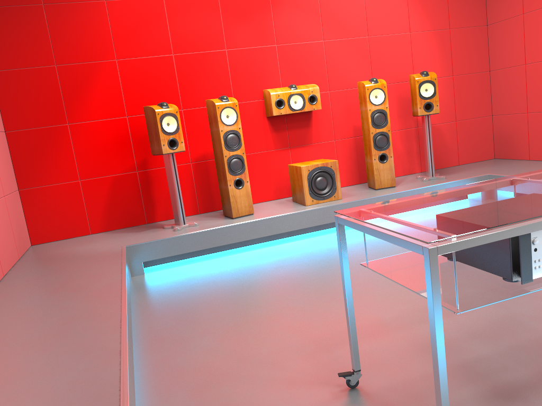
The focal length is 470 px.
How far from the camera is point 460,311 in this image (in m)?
1.23

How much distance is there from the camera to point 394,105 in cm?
502

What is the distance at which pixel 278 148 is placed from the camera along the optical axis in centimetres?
469

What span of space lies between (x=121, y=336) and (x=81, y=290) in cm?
84

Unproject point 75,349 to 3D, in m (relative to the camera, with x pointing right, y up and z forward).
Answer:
(-0.78, -0.59, 1.87)

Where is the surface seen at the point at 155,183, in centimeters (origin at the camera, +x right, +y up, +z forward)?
(-107, 18, 437)

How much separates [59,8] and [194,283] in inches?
103

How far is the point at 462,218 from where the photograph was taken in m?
1.34

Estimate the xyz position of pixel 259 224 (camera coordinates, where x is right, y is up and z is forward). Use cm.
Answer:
(-9, -18, 390)

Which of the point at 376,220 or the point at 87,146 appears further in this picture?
the point at 87,146

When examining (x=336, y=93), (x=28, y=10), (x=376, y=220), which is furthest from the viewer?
(x=336, y=93)

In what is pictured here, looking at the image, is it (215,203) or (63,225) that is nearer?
(63,225)

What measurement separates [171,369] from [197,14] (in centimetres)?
331

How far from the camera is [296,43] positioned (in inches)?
182

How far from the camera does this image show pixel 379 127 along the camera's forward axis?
4409 millimetres

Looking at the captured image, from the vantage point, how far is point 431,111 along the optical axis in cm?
452

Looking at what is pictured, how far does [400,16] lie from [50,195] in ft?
12.7

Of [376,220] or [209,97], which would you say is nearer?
[376,220]

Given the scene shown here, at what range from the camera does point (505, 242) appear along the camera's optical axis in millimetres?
1339

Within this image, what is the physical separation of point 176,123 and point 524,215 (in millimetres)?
3041

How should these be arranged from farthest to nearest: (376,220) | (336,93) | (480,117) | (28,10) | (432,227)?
(480,117), (336,93), (28,10), (376,220), (432,227)

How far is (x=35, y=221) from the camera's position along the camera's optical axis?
4112 mm

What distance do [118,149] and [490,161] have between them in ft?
13.2
